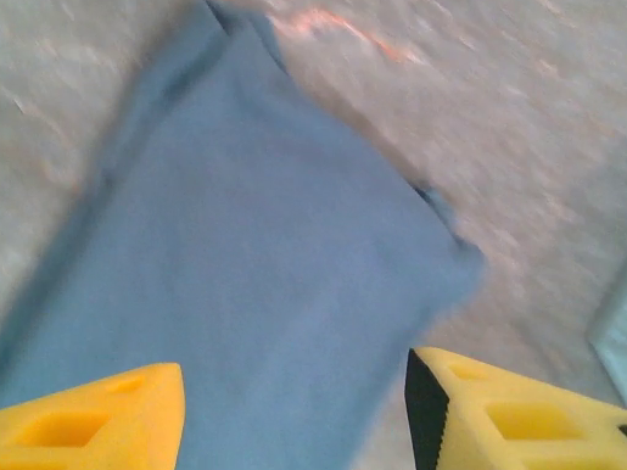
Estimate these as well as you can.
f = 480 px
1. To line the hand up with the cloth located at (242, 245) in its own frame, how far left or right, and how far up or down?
left 0.027 metres, down 0.061 metres
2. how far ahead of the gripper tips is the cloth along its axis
around 0.147 metres
